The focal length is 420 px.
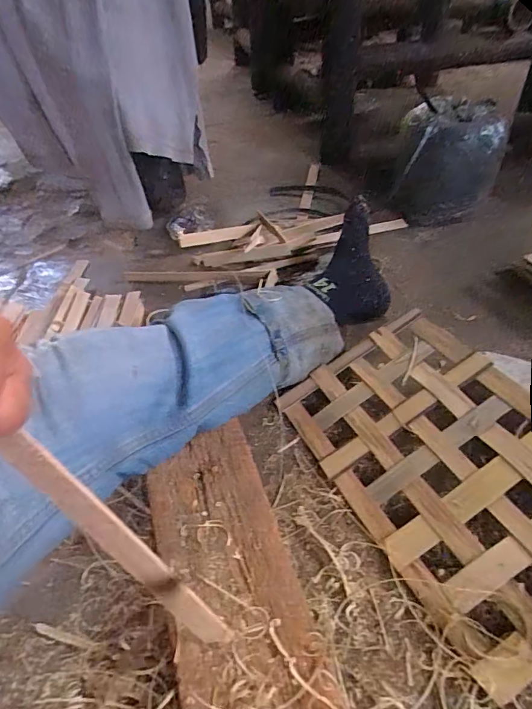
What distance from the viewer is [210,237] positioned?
826 millimetres

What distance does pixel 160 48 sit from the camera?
0.708 metres

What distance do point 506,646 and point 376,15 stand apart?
1.227m

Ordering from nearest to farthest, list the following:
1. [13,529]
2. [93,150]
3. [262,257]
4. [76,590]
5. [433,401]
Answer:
[13,529] < [76,590] < [433,401] < [93,150] < [262,257]

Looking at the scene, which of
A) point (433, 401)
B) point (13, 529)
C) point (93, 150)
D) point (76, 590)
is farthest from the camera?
point (93, 150)

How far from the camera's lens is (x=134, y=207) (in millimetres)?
680

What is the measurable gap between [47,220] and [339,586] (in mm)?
1023

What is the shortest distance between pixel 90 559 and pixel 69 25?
0.639 m

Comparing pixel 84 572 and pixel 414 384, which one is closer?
pixel 84 572

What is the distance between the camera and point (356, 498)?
45.4 cm

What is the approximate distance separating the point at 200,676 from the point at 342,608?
0.136 meters

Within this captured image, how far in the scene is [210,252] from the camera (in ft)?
2.678

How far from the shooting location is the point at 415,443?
18.31 inches

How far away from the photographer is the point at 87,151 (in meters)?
0.637

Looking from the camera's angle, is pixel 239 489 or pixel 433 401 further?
pixel 433 401

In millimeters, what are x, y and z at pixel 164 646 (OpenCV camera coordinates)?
(-86, 247, 359)

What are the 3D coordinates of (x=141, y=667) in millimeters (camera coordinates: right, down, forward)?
(-103, 258, 351)

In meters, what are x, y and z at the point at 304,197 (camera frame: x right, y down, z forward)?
(0.087, -0.356, 0.962)

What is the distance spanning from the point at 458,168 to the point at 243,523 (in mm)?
721

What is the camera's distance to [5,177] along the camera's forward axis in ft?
3.926

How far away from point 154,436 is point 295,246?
1.632ft

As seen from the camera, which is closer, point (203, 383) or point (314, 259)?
point (203, 383)

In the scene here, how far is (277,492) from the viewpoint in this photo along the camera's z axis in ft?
1.547
